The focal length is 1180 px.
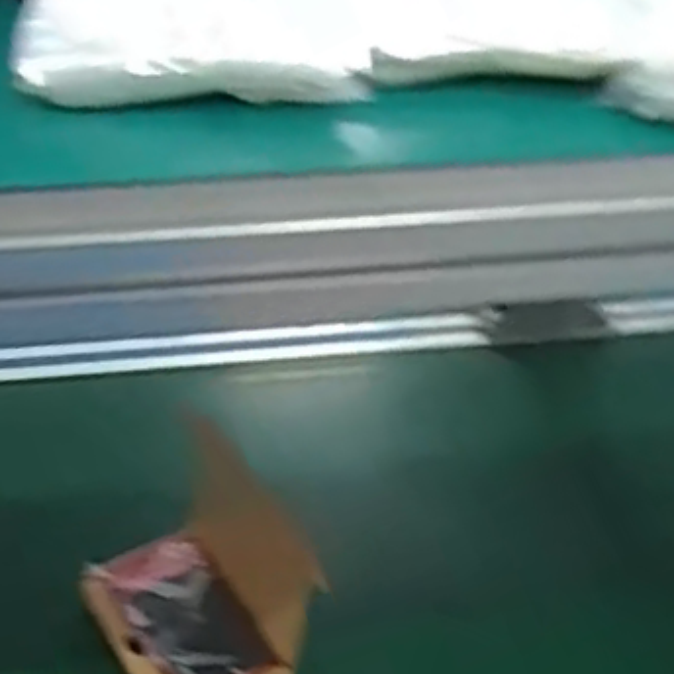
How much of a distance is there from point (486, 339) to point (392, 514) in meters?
0.22

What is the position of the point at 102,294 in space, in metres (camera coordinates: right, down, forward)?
(-0.082, -0.015, 0.415)

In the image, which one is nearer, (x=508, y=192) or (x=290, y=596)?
(x=508, y=192)

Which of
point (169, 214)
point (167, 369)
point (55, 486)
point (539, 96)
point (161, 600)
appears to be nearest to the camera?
point (169, 214)

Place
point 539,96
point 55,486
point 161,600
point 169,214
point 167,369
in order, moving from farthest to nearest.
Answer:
1. point 167,369
2. point 55,486
3. point 161,600
4. point 539,96
5. point 169,214

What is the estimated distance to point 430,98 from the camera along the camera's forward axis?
1.463ft

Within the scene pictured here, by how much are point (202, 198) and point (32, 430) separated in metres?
0.54

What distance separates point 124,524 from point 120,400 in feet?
0.47

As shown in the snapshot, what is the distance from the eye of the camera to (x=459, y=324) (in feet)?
3.26

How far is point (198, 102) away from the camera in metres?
0.43

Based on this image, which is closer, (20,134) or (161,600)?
(20,134)

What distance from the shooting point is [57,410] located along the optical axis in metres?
0.93

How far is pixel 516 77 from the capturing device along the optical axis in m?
0.45

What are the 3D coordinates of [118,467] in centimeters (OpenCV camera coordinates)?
(-15.6, 9.3, 84.6)

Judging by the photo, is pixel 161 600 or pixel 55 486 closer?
pixel 161 600

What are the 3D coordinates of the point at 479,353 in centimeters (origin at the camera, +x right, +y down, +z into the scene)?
(12.2, 1.4, 101.0)

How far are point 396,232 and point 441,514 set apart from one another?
0.47 m

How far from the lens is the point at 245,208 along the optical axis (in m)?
0.41

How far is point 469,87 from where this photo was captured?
0.45 metres

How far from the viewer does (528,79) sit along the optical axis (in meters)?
0.45

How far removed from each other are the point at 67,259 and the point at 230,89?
8.6 centimetres

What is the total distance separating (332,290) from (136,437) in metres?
0.46

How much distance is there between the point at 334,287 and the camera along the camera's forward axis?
43.5 centimetres
